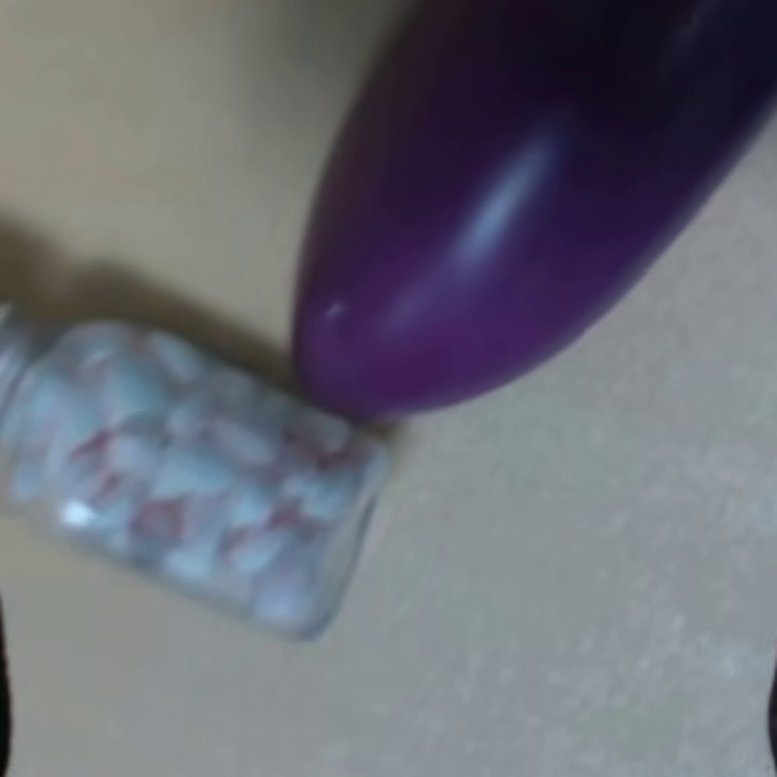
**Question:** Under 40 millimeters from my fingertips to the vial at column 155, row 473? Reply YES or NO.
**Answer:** NO

